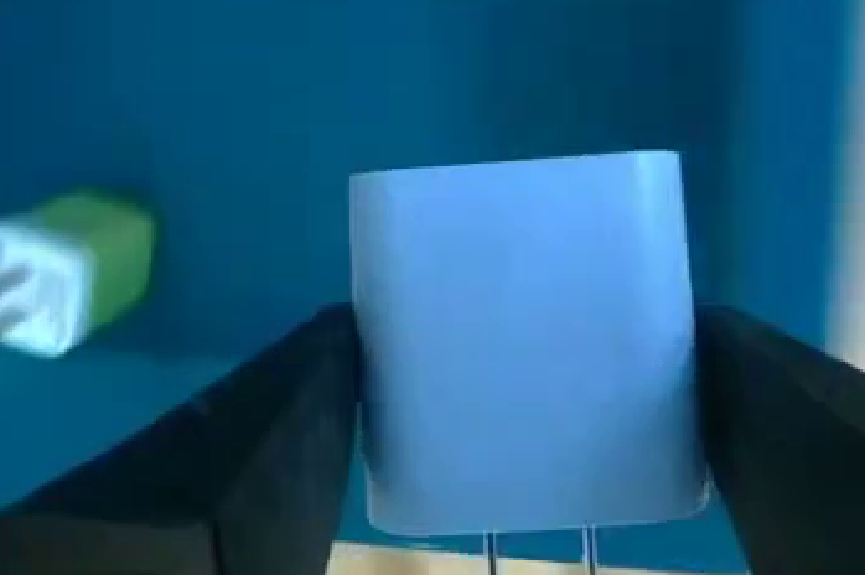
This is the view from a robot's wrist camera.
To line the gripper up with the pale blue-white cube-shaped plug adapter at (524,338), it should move 0.1 inches left and 0.3 inches up.
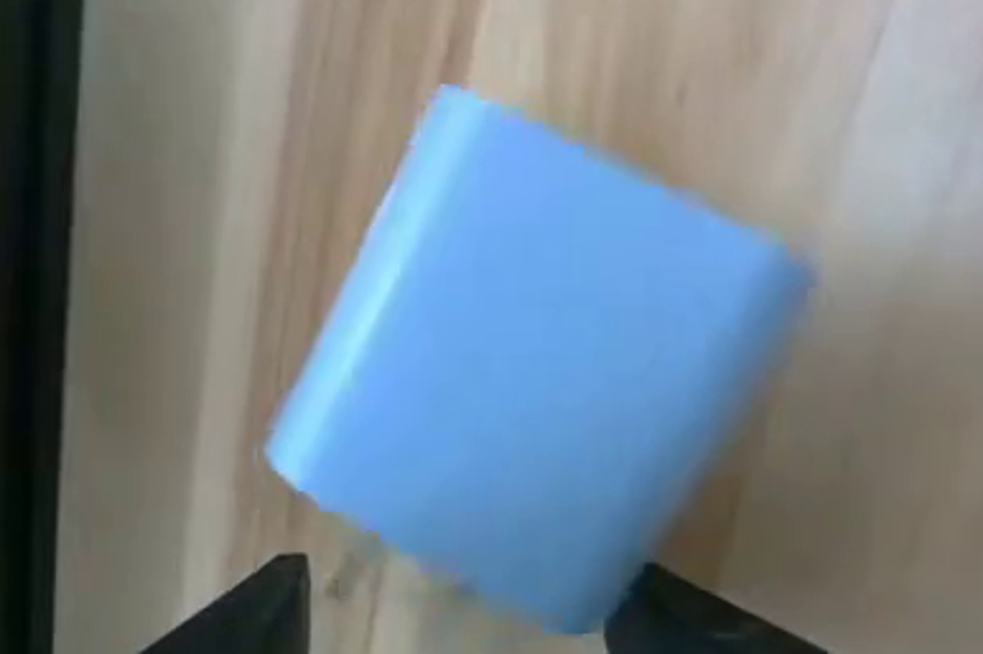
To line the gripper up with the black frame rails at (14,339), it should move 2.5 inches left and 1.2 inches up.
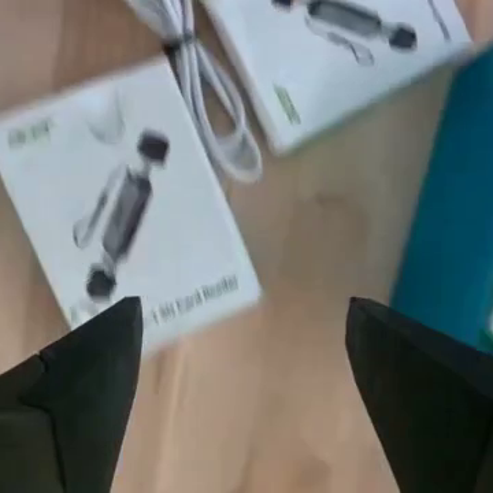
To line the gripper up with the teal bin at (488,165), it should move 4.3 inches right and 0.8 inches up.
